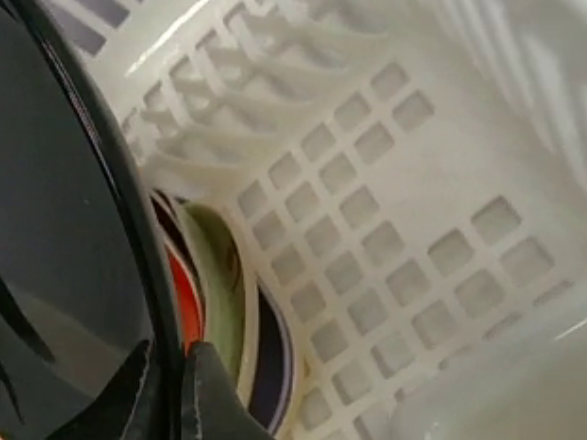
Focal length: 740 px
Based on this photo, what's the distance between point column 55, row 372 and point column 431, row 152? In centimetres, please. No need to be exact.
20
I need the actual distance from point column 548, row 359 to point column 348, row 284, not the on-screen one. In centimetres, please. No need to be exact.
15
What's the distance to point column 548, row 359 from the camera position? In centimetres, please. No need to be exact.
19
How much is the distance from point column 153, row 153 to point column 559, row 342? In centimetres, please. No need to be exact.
28
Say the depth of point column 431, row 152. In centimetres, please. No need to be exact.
34
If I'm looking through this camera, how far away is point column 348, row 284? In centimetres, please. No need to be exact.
33
